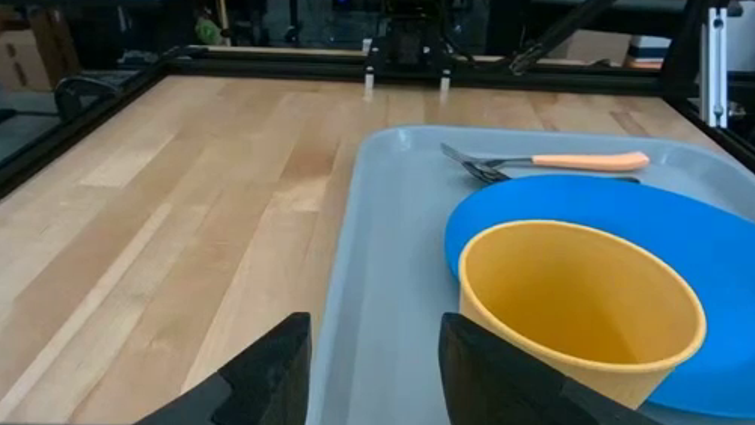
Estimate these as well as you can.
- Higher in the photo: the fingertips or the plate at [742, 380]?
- In the photo, the fingertips appear higher than the plate at [742, 380].
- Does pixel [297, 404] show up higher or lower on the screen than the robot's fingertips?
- Pixel [297, 404] is lower in the 2D image.
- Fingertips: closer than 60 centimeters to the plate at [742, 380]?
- yep
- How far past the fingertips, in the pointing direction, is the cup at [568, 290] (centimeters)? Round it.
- Something like 9 centimeters.
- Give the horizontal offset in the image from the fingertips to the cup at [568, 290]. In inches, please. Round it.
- Probably 4 inches to the right.
